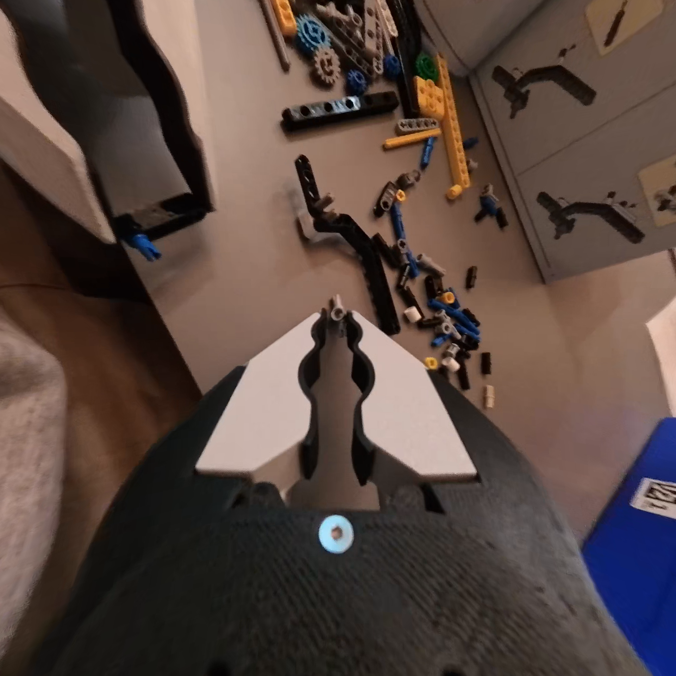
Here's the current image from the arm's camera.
Prompt: Estimate depth: the point at (316, 77). [meters] Leave out the unit.
Response: 0.170

Prompt: Estimate depth: the point at (621, 615). [meters] Leave out the unit.
Response: 0.182

Prompt: Estimate depth: the point at (122, 22). [meters] Leave out the unit.
Response: 0.083

Prompt: Estimate depth: the point at (362, 215). [meters] Leave out the unit.
Response: 0.175

Prompt: Estimate depth: the point at (560, 385). [meters] Leave out the unit.
Response: 0.246

Prompt: Estimate depth: the point at (263, 308). [meters] Leave out the unit.
Response: 0.143

